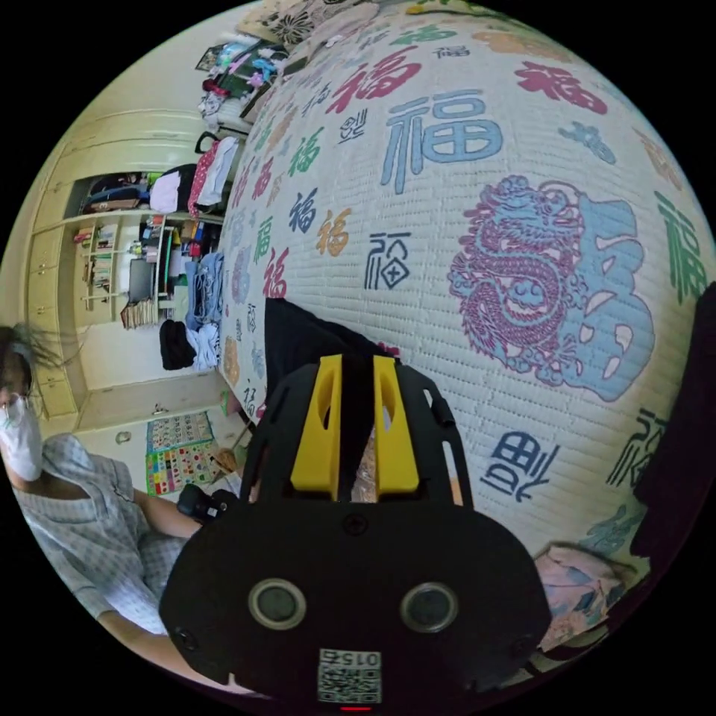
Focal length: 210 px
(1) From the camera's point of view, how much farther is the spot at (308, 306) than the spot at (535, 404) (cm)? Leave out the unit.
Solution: 17.7
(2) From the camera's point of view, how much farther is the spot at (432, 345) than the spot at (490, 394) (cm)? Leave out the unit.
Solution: 2.9
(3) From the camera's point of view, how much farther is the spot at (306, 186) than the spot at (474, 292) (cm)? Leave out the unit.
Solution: 12.9
